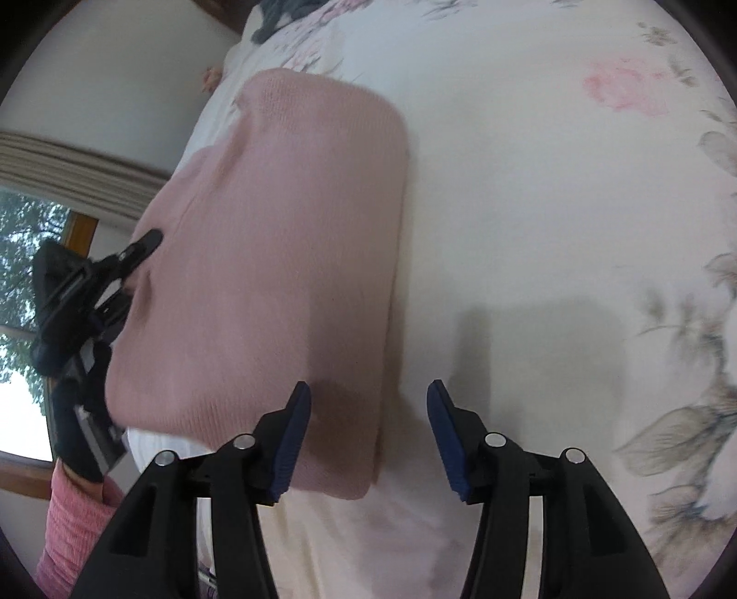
Tell me if the pink knit sweater located at x=286, y=239 is beyond 0.2 metres from the camera.
No.
How long would a straight line from the pink knit sweater located at x=286, y=239 to the floral bedsheet located at x=552, y=208 be? Answer in m.
0.143
What's the front-to-back distance from pixel x=527, y=278 to pixel x=379, y=108, relative to the camera? Answer in m.
0.045
